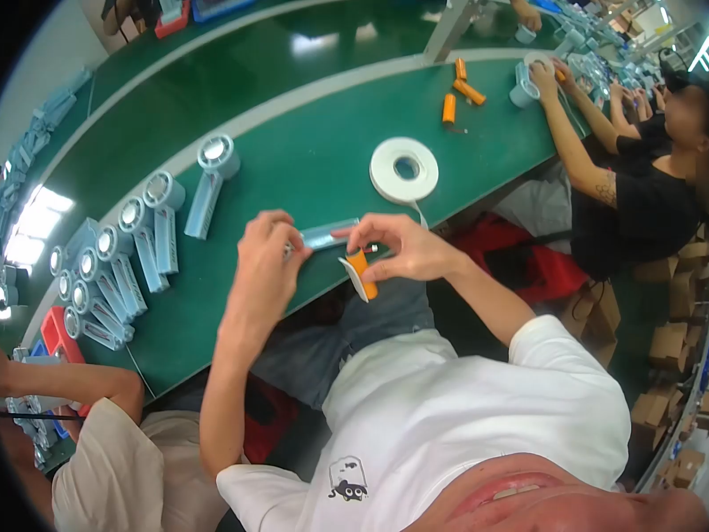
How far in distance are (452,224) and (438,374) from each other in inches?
33.29

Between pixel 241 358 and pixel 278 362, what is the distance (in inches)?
13.31

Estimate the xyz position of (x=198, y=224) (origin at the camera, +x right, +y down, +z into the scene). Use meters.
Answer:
(-0.223, -0.059, 0.340)

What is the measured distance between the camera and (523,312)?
0.39 meters

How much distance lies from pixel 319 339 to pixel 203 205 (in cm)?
38.1

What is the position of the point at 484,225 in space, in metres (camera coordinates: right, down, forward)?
(0.541, -0.173, 1.043)

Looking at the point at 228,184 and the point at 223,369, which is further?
the point at 228,184

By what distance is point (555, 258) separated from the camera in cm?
69.6

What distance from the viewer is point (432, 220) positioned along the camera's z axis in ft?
1.38

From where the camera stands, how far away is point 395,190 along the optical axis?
0.40 metres

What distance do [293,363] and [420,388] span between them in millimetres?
303

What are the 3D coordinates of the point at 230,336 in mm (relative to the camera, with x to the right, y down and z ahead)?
(-134, 74, 264)

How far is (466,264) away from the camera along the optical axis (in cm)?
33.5

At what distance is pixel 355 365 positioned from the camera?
54.0 centimetres

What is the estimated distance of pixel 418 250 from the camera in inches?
12.43

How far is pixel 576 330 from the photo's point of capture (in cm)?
76.5

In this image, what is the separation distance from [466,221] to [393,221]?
880 millimetres

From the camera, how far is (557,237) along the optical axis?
2.118ft

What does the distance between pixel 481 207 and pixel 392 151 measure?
739mm
